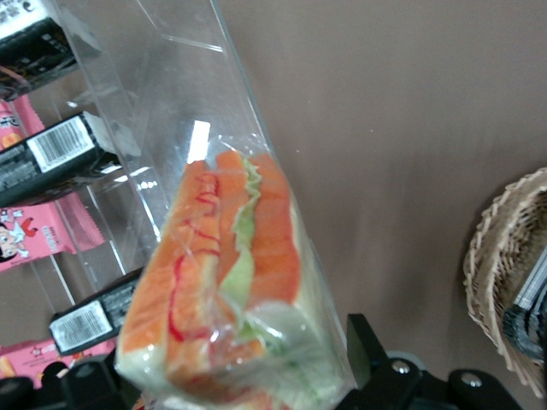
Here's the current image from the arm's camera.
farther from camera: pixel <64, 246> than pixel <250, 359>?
Yep.

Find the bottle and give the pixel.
Not visible.

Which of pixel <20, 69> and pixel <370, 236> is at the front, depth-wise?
pixel <20, 69>

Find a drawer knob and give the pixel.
Drawer knob not found.

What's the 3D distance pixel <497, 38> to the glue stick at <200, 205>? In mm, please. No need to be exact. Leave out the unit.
Not visible.

